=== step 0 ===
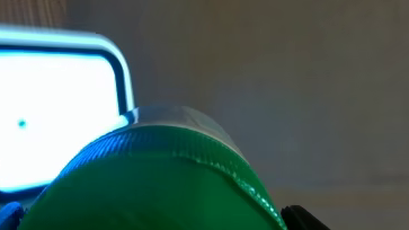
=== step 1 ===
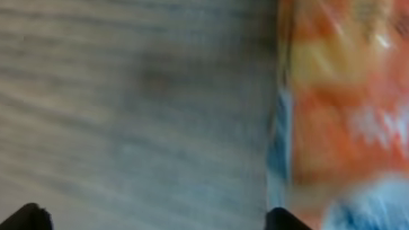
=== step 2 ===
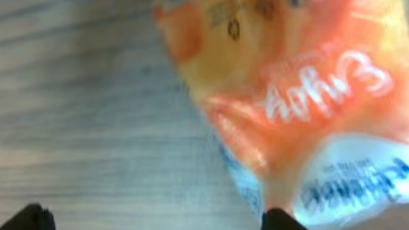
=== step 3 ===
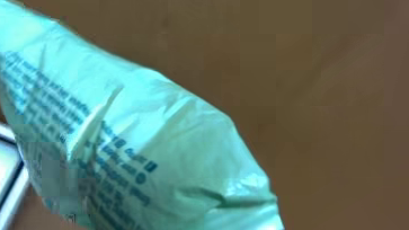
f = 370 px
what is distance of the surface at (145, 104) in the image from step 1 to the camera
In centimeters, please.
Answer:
12.7
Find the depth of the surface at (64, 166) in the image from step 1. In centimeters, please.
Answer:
14.2
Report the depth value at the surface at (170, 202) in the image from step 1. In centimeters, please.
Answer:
14.2
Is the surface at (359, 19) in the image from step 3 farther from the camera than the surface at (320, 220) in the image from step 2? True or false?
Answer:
true
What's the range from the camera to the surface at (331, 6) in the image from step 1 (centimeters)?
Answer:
8.9
